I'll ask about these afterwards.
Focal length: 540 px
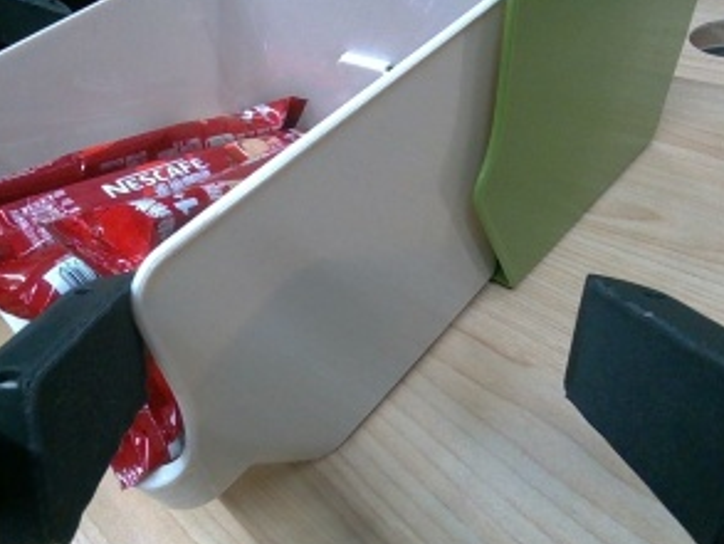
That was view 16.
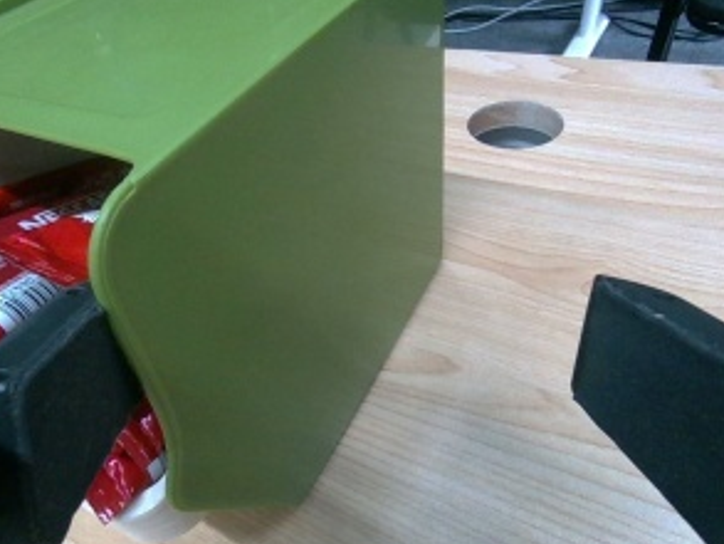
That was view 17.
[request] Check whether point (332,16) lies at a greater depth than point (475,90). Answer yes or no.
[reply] no
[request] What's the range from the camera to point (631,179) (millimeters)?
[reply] 267 millimeters
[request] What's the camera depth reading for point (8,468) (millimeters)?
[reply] 57 millimeters
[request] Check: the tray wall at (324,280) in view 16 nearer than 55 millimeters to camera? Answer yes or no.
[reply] no
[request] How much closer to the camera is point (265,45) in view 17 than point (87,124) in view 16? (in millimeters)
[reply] 85 millimeters
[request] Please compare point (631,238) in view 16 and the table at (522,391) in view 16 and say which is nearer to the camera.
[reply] the table at (522,391) in view 16
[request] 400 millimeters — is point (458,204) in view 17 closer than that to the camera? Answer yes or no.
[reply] yes
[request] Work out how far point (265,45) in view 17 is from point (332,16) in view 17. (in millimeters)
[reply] 17 millimeters
